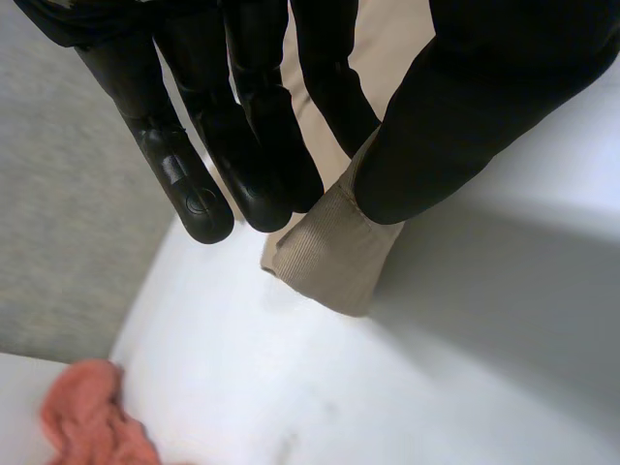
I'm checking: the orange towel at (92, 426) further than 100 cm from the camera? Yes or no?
no
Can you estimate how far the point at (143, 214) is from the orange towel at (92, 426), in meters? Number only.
0.358
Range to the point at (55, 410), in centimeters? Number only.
54.5
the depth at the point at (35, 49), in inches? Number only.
22.9
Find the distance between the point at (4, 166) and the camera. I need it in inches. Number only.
23.4
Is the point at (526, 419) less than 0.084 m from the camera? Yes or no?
no
